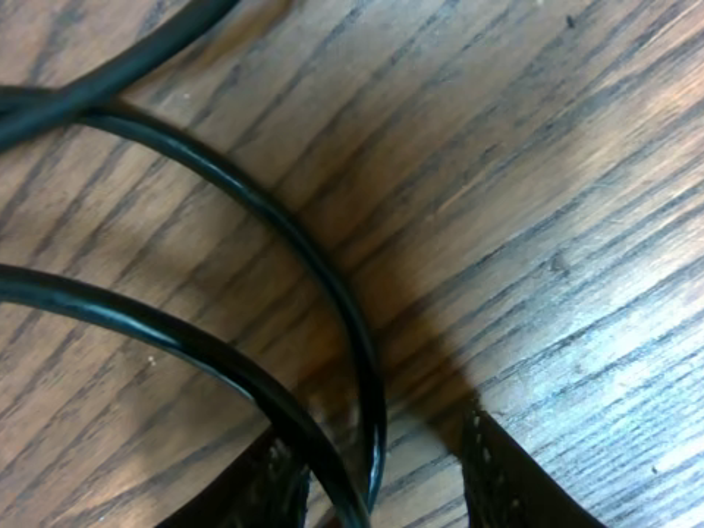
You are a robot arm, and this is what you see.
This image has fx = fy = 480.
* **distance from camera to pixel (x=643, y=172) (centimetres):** 7.6
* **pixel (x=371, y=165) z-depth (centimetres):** 8.0
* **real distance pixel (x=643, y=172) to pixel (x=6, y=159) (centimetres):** 10.9
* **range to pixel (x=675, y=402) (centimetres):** 8.8
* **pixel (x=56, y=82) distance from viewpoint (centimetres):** 8.2
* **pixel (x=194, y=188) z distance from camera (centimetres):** 8.5
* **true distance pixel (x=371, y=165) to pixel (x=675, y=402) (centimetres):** 7.5
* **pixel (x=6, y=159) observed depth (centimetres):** 8.7
